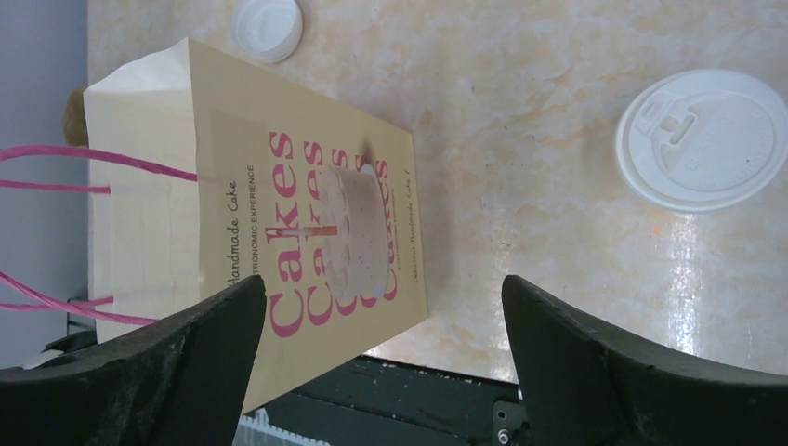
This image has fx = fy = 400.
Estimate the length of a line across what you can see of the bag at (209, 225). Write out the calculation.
Real size ≈ 28.7 cm
Edge pixels: (91, 230), (418, 218)
Apparent size = sqrt((418 - 91)^2 + (230 - 218)^2) = 327 px
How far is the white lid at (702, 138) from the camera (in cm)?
23.8
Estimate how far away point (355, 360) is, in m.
0.49
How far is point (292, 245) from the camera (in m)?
0.27
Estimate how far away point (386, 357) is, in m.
0.47
